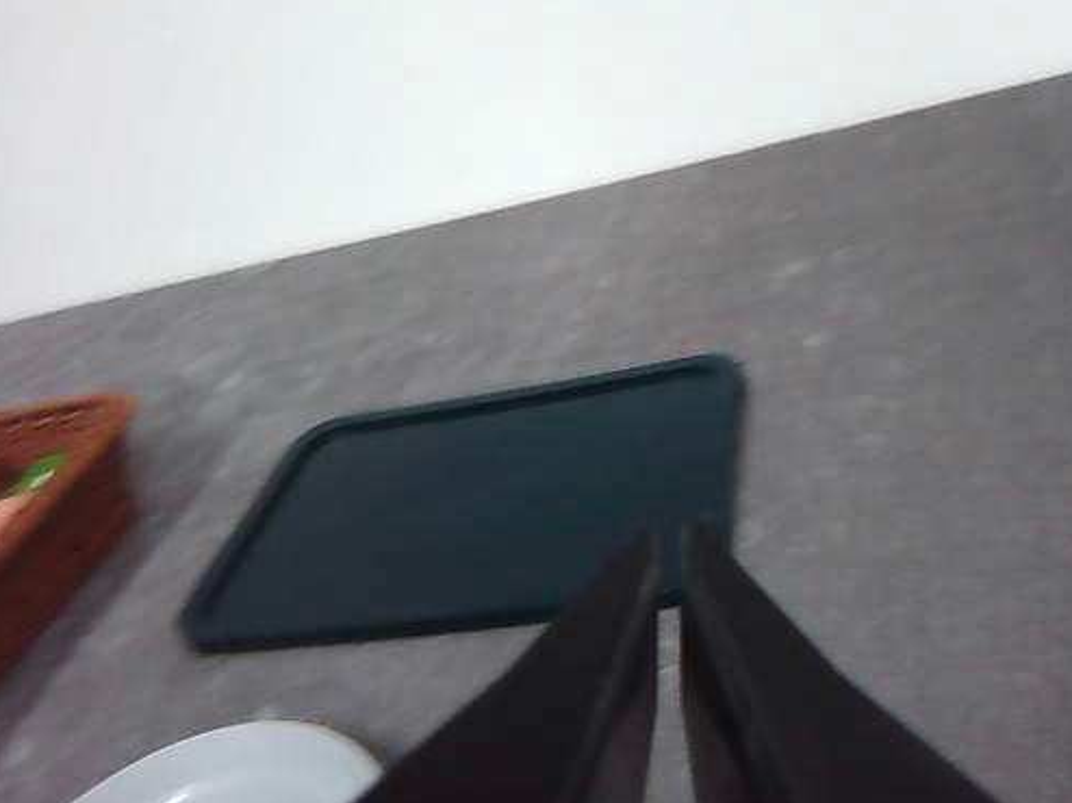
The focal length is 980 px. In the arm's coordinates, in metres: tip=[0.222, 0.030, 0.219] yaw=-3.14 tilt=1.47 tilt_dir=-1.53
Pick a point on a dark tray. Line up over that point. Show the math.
Dark tray: pixel (476, 500)
Where the gripper would land: below the picture
Offset right in the picture ≈ -0.158 m
Offset up in the picture ≈ 0.289 m
Picture right, in the arm's axes = (cos(yaw), sin(yaw)) = (cos(-3.14), sin(-3.14)) = (-1.000, -0.002)
Picture up, in the arm's axes = (-sin(yaw), cos(yaw)) = (0.002, -1.000)
Move = offset right × picture right + offset up × picture up = -0.158 × (-1.000, -0.002) + 0.289 × (0.002, -1.000) = (0.159, -0.289) m
New position = tip + move = (0.222, 0.030) + (0.159, -0.289) = (0.381, -0.259) m
Distance to move = √(0.159² + (-0.289)²) = 0.330 m
Lined up before the move (within 0.02 m)? 0.330 ≥ 0.02, so no
